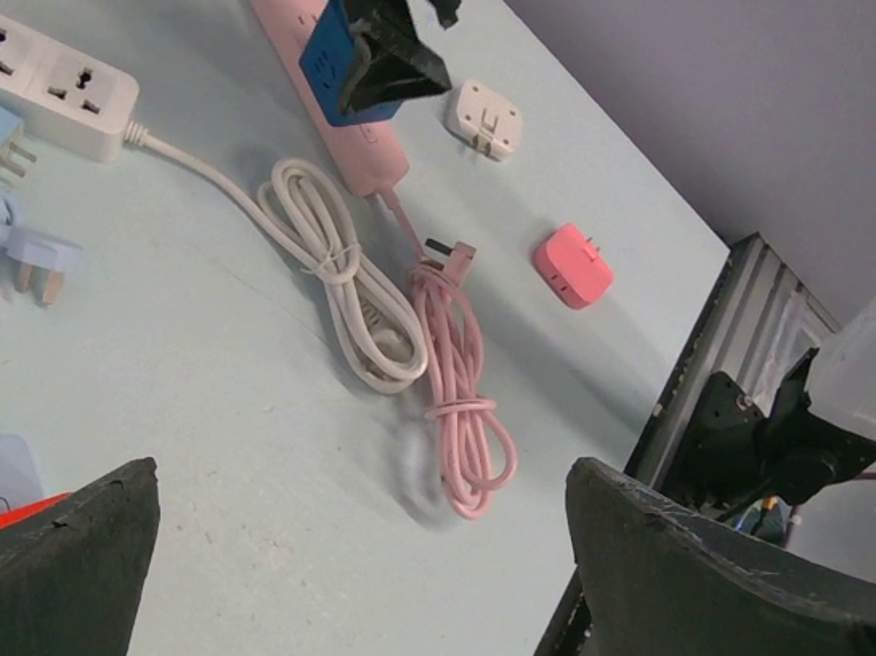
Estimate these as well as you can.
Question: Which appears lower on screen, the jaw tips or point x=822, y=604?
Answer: point x=822, y=604

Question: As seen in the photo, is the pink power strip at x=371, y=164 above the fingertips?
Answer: yes

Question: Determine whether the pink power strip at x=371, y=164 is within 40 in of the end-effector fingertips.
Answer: yes

